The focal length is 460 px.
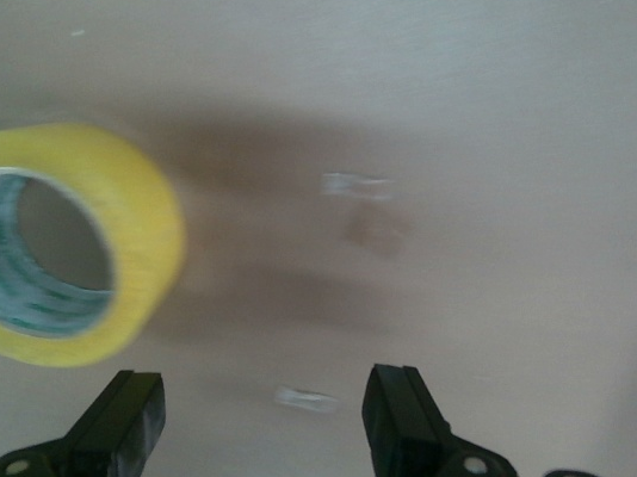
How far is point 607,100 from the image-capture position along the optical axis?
0.216 m

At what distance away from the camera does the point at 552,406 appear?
26.8cm

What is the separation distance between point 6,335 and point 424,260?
0.206 meters

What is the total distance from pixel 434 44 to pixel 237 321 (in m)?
0.171

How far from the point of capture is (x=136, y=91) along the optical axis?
216mm

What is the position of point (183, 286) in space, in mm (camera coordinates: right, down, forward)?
(-74, 26, 248)

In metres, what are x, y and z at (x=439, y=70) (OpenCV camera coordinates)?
(0.055, -0.077, 0.213)

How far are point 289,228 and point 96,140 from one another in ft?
0.329

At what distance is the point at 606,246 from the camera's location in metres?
0.238

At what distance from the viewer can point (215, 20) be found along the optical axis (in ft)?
0.677

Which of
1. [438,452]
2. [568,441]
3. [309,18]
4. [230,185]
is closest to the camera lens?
[438,452]

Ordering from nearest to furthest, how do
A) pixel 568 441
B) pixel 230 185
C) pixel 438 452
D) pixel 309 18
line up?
pixel 438 452 → pixel 309 18 → pixel 230 185 → pixel 568 441

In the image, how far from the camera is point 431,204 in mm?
232

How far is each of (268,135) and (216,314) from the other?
4.01 inches

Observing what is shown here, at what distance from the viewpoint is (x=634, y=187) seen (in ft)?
0.749

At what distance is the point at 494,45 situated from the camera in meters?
0.209

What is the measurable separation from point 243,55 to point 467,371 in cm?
20.4

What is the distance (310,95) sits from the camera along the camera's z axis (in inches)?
8.52

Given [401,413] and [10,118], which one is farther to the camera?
[10,118]

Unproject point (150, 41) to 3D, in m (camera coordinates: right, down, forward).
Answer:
(-0.078, -0.092, 0.209)

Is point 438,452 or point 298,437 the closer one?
point 438,452

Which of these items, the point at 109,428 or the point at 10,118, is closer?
the point at 109,428

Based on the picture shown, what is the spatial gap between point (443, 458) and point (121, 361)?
0.195 meters
